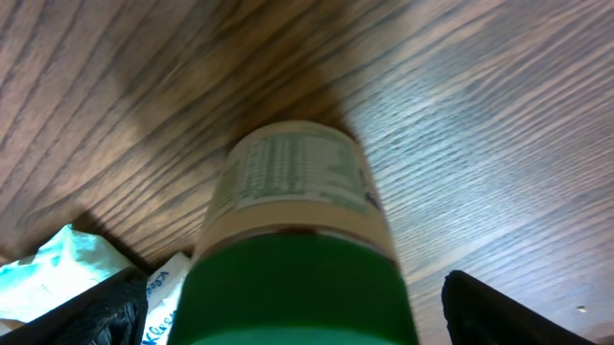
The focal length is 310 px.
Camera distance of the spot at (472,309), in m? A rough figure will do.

The camera is 0.08 m from the spot at (472,309).

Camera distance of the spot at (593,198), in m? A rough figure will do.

The camera is 0.16 m from the spot at (593,198).

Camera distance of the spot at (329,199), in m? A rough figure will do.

The camera is 0.08 m from the spot at (329,199).

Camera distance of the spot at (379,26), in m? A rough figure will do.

The camera is 0.11 m from the spot at (379,26).

